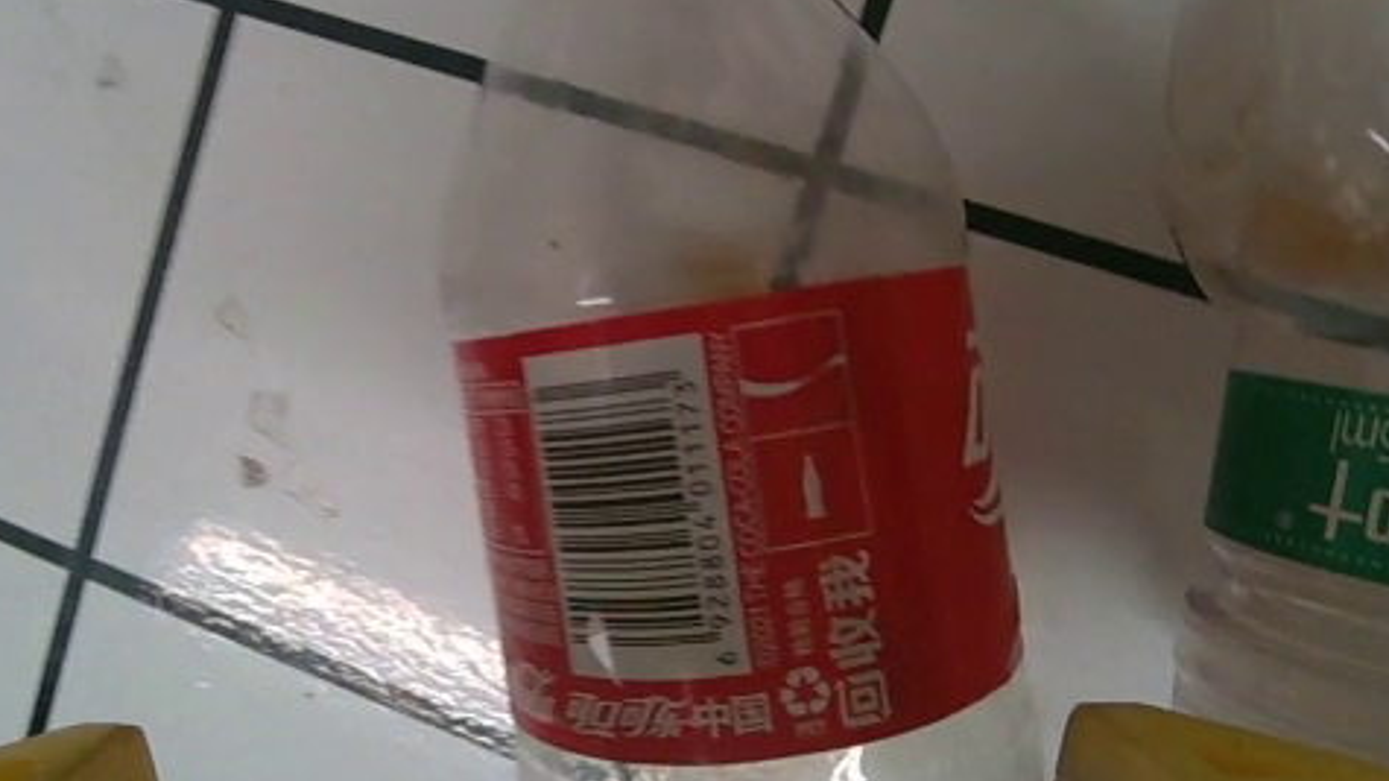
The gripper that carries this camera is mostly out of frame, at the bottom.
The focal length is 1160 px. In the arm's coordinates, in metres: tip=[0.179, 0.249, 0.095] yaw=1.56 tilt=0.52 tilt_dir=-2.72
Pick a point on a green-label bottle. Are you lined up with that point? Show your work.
Green-label bottle: at (1364, 484)
Where the gripper would land: (650, 700)
Offset right in the picture ≈ 0.070 m
Offset up in the picture ≈ 0.020 m
Picture right, in the arm's axes = (cos(yaw), sin(yaw)) = (cos(1.56), sin(1.56)) = (0.011, 1.000)
Picture up, in the arm's axes = (-sin(yaw), cos(yaw)) = (-1.000, 0.011)
Move = offset right * picture right + offset up * picture up = 0.070 * (0.011, 1.000) + 0.020 * (-1.000, 0.011) = (-0.019, 0.070) m
Goal = tip + move = (0.179, 0.249) + (-0.019, 0.070) = (0.160, 0.319) m
Length of the move = sqrt((-0.019)^2 + 0.070^2) = 0.073 m
Lined up (within 0.02 m)? 0.073 >= 0.02, so no
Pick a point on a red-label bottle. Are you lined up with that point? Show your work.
Red-label bottle: at (735, 516)
Where the gripper would land: (650, 700)
Offset right in the picture ≈ 0.009 m
Offset up in the picture ≈ 0.018 m
Picture right, in the arm's axes = (cos(yaw), sin(yaw)) = (cos(1.56), sin(1.56)) = (0.011, 1.000)
Picture up, in the arm's axes = (-sin(yaw), cos(yaw)) = (-1.000, 0.011)
Move = offset right * picture right + offset up * picture up = 0.009 * (0.011, 1.000) + 0.018 * (-1.000, 0.011) = (-0.018, 0.009) m
Goal = tip + move = (0.179, 0.249) + (-0.018, 0.009) = (0.161, 0.258) m
Length of the move = sqrt((-0.018)^2 + 0.009^2) = 0.02012 m
Lined up (within 0.02 m)? 0.02012 >= 0.02, so no
